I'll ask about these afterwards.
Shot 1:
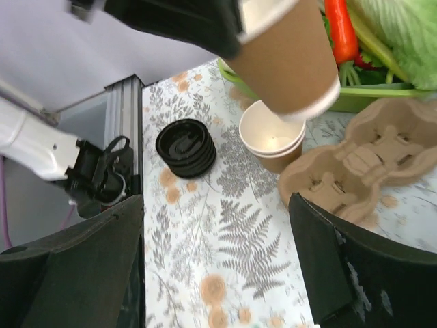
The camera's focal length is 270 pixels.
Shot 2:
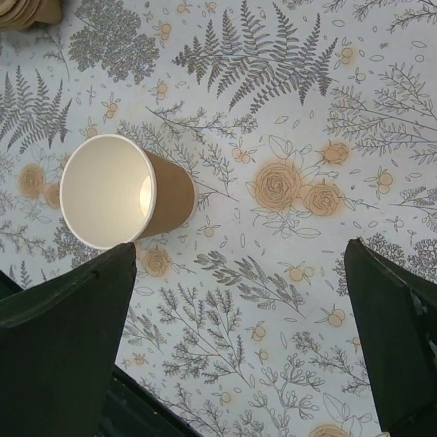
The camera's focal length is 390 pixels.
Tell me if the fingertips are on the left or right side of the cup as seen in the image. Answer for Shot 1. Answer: left
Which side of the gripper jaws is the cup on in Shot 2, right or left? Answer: left
